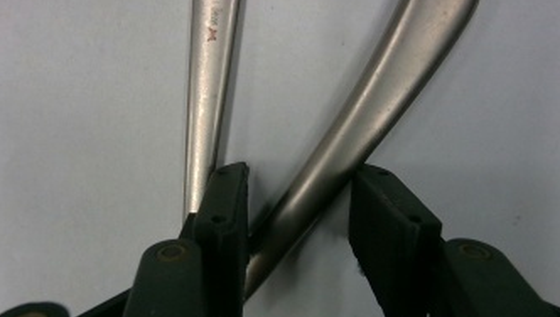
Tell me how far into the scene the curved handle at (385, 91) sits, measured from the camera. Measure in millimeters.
roughly 100 millimeters

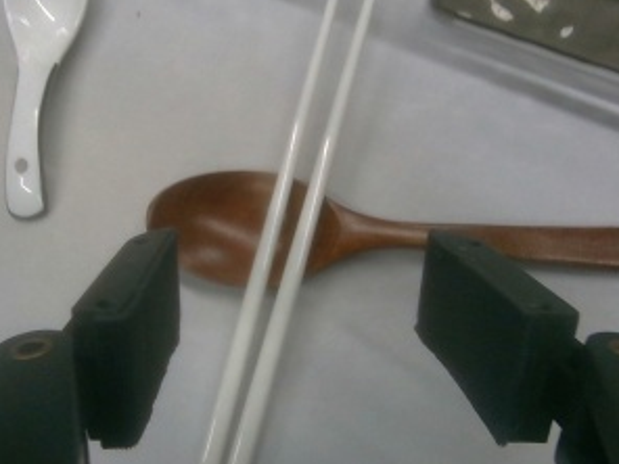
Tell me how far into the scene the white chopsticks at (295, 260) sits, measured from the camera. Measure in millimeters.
roughly 151 millimeters

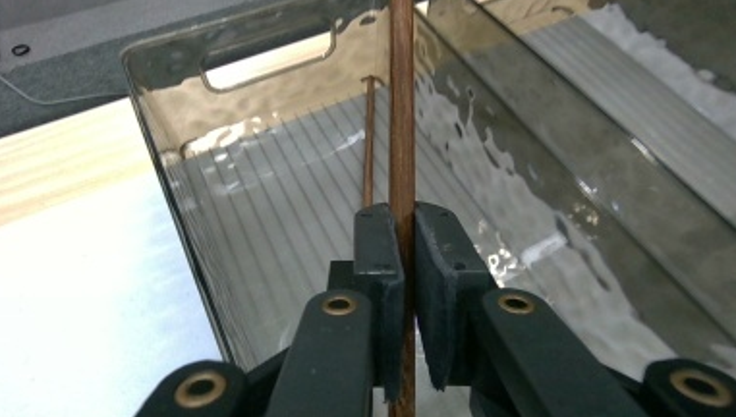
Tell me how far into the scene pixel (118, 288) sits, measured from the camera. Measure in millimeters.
roughly 222 millimeters

